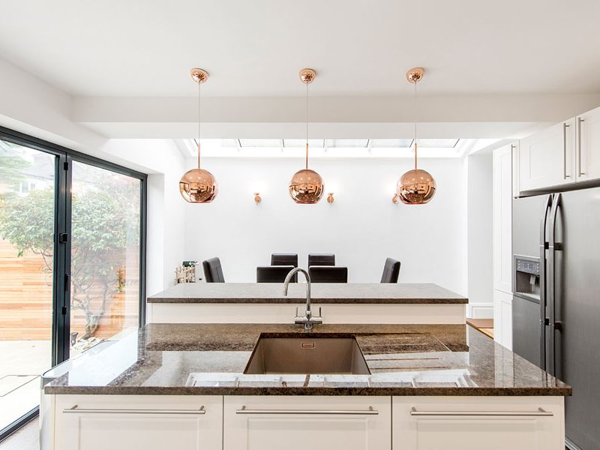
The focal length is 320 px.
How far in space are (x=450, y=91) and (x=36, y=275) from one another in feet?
11.7

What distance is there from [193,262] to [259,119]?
3325mm

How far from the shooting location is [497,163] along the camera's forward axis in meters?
3.02

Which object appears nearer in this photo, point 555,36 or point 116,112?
point 555,36

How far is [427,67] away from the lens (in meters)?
2.10

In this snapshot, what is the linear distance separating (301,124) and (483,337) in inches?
79.1

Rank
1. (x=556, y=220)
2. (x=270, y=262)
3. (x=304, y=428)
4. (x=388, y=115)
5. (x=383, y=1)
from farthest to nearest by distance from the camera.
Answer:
(x=270, y=262) → (x=388, y=115) → (x=556, y=220) → (x=383, y=1) → (x=304, y=428)

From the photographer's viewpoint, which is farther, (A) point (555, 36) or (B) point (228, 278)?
(B) point (228, 278)

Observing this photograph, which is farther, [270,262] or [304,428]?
[270,262]

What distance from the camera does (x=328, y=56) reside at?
6.49 feet

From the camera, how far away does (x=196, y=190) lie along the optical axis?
2.16m

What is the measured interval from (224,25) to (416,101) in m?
1.59

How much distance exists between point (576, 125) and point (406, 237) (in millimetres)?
3330

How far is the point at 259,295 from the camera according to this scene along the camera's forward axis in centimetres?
197

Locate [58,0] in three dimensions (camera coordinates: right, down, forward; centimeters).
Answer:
(-114, -106, 154)

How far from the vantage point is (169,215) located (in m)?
4.65

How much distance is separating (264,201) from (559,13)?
4.35 metres

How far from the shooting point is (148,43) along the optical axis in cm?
187

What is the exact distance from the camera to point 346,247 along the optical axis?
5.34 metres

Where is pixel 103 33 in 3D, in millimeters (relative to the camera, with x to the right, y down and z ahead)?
(-1085, -1058, 1786)

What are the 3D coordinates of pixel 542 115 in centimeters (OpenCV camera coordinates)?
(193, -87, 247)

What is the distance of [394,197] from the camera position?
5.24 m

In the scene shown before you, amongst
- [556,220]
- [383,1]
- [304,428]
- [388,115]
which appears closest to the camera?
[304,428]
